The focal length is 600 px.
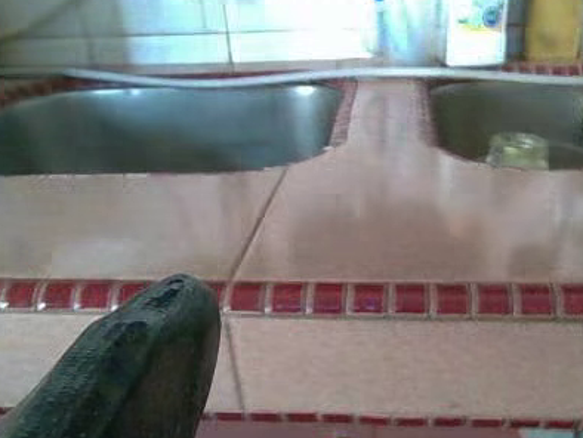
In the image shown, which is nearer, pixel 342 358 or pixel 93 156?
pixel 342 358

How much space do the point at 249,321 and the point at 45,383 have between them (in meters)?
0.214

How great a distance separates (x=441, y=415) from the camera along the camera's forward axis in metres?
0.288

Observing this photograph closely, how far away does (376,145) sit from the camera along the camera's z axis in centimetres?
46.7

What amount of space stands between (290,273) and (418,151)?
0.194 meters

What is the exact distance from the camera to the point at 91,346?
0.246 ft

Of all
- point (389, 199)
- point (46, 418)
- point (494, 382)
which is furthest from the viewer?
point (389, 199)

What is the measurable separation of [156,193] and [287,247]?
0.128 m

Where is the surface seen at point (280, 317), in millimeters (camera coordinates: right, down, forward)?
(-5, 46, 277)

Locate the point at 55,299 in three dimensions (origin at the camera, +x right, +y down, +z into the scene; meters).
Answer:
(-0.116, 0.041, 0.304)

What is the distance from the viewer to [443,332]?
10.40 inches

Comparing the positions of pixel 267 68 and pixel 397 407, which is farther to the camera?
pixel 267 68

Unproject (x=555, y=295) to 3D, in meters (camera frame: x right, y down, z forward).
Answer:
(0.121, 0.035, 0.258)

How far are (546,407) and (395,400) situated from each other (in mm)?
75

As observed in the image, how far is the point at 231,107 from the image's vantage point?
29.27 inches

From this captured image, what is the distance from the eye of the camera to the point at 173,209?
1.245 feet

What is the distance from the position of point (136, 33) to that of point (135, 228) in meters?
0.538

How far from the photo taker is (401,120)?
52.6 centimetres

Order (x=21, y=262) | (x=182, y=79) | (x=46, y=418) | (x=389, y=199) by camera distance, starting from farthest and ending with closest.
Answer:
(x=182, y=79) > (x=389, y=199) > (x=21, y=262) > (x=46, y=418)

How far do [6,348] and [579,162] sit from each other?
598 millimetres

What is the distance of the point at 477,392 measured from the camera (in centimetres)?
27.8

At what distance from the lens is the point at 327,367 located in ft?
0.938
